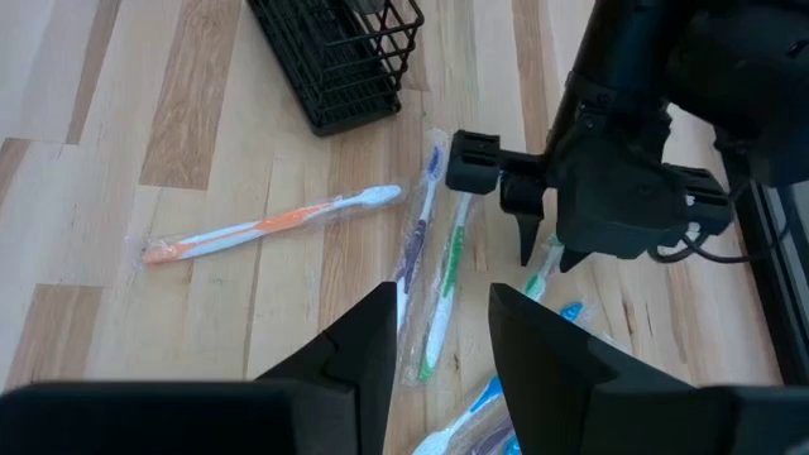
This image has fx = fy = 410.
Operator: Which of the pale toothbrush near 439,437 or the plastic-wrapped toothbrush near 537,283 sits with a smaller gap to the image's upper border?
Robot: the plastic-wrapped toothbrush
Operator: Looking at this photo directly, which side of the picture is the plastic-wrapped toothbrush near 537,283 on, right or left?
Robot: right
